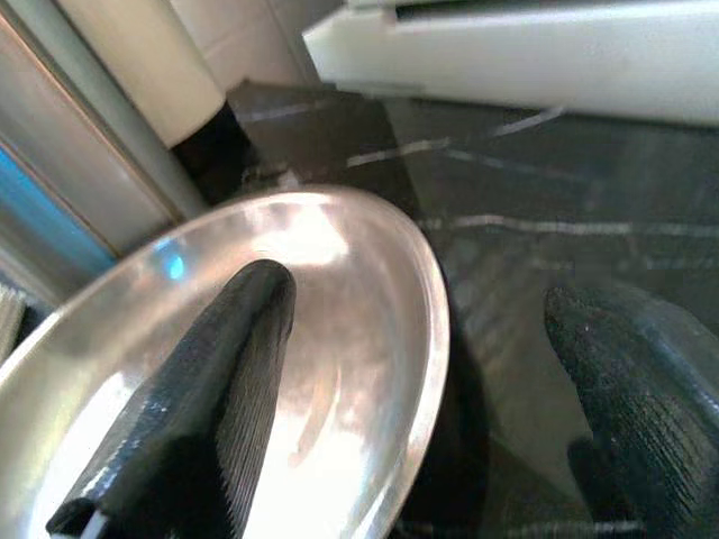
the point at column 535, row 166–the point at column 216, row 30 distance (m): 0.43
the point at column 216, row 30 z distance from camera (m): 0.50
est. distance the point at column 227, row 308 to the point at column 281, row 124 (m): 0.33
